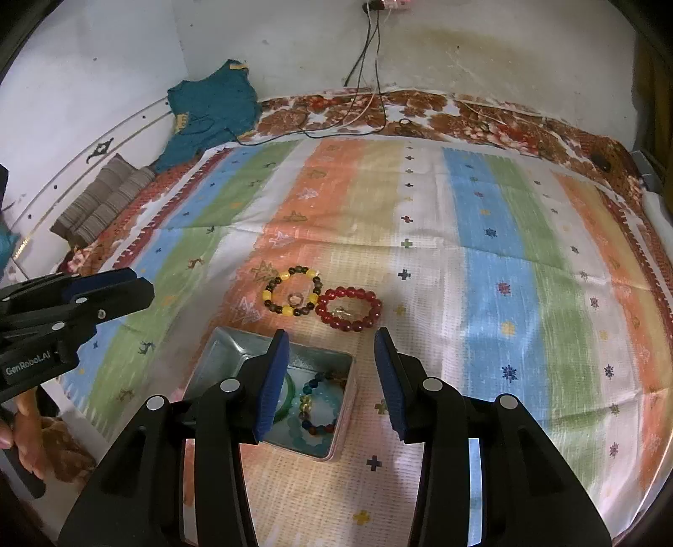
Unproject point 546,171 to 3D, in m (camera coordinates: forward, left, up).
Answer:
(0.485, -0.571, 0.281)

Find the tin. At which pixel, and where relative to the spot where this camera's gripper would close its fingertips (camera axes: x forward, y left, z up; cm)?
[229, 351], offset (11.9, 11.3, -4.4)

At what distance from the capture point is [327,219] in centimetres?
41.9

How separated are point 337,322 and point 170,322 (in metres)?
0.24

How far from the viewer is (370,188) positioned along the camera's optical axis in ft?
1.53

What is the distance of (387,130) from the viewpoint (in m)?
0.66

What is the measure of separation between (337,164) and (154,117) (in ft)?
3.07

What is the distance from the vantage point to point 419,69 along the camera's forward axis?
2.242 feet

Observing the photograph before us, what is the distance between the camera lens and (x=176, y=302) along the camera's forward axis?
33.4 cm

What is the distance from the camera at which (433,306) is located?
0.29 metres

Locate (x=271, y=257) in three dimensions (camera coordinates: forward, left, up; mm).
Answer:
(375, 94, 26)

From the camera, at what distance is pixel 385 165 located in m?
0.52

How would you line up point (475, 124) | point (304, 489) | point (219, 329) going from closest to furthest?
point (304, 489) → point (219, 329) → point (475, 124)

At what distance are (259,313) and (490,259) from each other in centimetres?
32.5

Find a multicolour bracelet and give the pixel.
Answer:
(313,406)

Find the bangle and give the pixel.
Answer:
(288, 399)

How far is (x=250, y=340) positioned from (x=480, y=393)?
24.0cm

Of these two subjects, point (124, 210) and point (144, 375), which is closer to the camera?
point (144, 375)

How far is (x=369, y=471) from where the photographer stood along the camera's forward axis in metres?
0.18

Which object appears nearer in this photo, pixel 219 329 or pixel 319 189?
pixel 219 329
